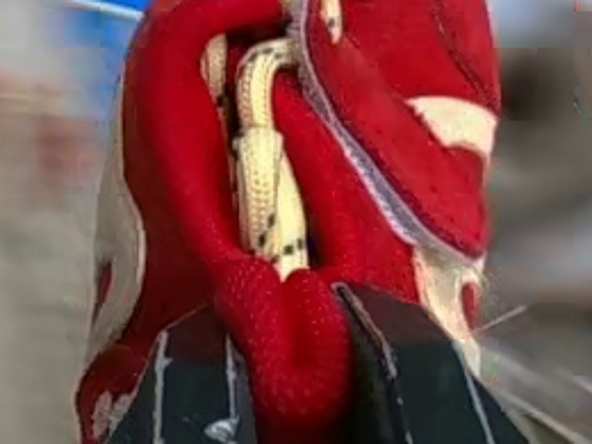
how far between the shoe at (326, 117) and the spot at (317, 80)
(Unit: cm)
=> 0.5 cm
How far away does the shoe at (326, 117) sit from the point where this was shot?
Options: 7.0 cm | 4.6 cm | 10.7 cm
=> 10.7 cm
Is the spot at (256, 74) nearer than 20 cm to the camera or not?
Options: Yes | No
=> Yes
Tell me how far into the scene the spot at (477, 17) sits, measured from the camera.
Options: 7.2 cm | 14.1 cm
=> 14.1 cm
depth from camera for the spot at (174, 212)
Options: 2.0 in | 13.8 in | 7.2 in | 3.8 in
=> 3.8 in
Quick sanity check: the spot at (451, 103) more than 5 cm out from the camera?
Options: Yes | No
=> Yes
